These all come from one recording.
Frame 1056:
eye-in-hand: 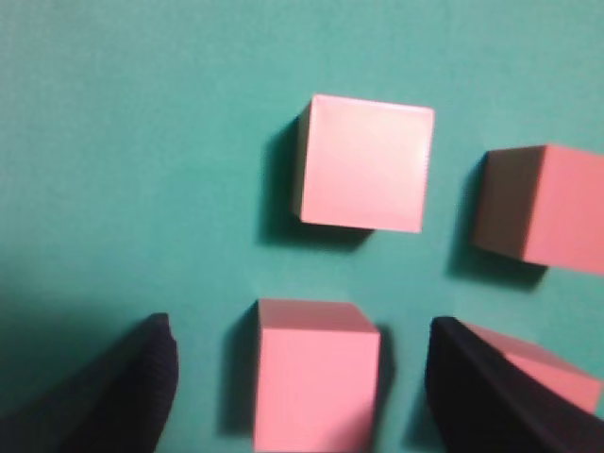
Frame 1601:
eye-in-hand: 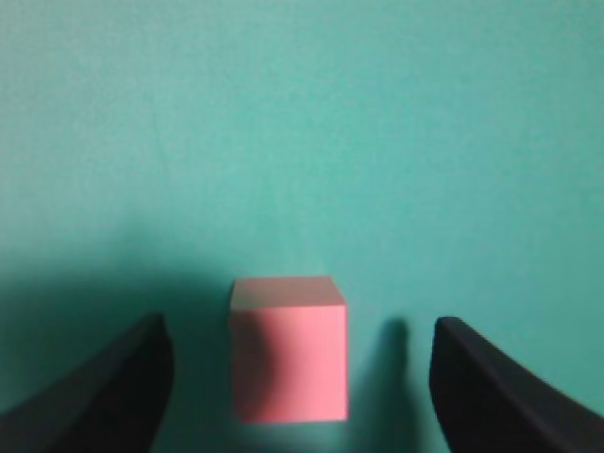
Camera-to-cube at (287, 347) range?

11.9 centimetres

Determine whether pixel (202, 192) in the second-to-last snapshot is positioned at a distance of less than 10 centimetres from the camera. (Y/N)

N

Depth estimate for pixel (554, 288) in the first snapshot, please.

15.2 centimetres

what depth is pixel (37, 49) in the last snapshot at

13.5 centimetres

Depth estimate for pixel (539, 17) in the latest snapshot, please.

14.6 centimetres

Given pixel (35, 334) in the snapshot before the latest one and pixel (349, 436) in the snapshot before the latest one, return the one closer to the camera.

pixel (349, 436) in the snapshot before the latest one

